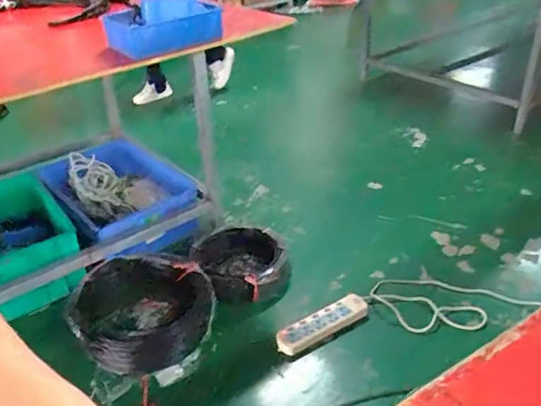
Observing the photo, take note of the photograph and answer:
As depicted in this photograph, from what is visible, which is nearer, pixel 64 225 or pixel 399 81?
pixel 64 225

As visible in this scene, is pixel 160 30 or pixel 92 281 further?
pixel 92 281

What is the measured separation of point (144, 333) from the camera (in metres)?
1.556

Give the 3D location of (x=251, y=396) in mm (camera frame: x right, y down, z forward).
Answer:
(-51, 512, 1364)

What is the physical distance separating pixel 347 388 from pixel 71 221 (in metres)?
1.077

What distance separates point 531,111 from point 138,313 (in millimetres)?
1693

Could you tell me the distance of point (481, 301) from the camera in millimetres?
1524

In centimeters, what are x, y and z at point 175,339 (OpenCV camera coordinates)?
(-28.4, 40.7, 152.7)

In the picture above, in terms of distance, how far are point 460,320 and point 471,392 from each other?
41.12 inches

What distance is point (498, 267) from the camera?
157.1cm

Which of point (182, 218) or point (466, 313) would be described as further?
point (182, 218)

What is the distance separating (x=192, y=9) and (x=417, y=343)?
3.459 feet

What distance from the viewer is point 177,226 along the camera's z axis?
6.115 feet

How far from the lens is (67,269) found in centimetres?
178.9

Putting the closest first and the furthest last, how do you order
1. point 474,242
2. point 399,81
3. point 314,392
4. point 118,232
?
point 314,392, point 474,242, point 118,232, point 399,81

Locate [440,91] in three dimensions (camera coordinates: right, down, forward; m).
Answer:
(0.691, -0.454, 2.135)

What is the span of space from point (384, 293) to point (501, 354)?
3.618 feet

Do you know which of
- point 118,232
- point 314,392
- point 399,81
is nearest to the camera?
point 314,392

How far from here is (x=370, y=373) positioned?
132.8 centimetres

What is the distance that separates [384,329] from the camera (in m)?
1.435

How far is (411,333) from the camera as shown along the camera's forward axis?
1421mm

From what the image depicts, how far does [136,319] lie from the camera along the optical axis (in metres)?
1.587

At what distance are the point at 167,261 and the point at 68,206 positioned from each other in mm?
420
